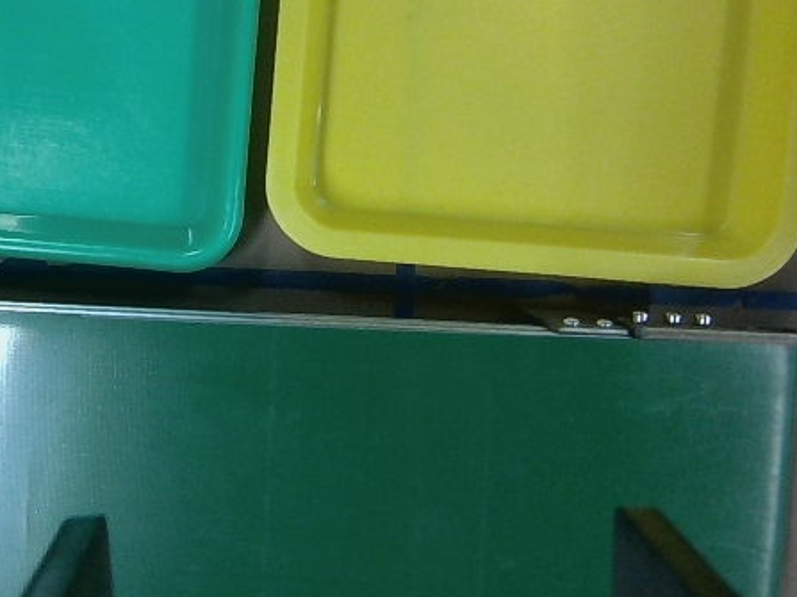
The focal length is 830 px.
1. Under 400 mm from my fingertips to the yellow tray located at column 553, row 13?
[1] No [2] Yes
2
